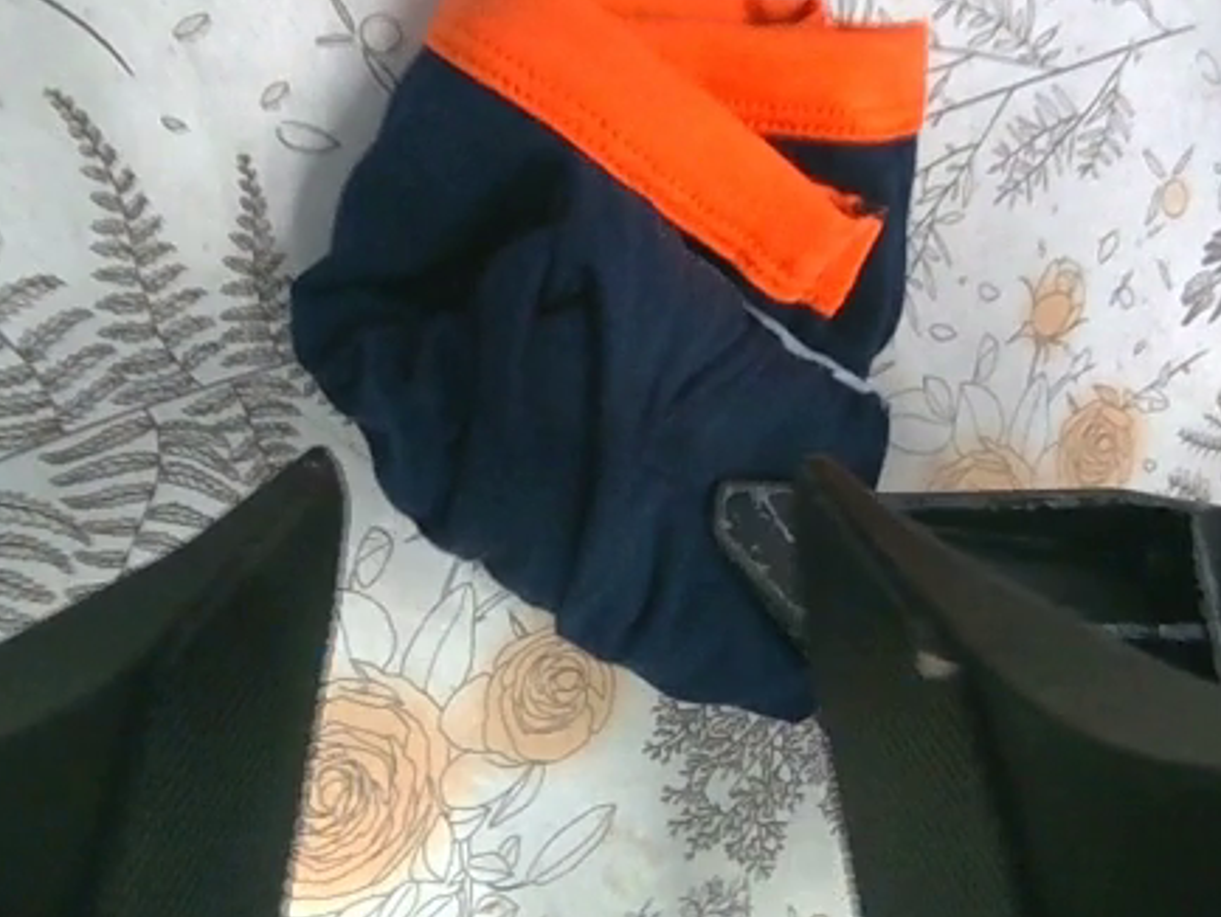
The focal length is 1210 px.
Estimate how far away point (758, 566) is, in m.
0.196
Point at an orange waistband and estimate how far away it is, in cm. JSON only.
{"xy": [670, 71], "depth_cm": 18.6}
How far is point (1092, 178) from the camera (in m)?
0.277
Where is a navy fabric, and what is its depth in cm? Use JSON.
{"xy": [564, 381], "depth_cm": 18.3}
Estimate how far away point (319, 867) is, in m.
0.201
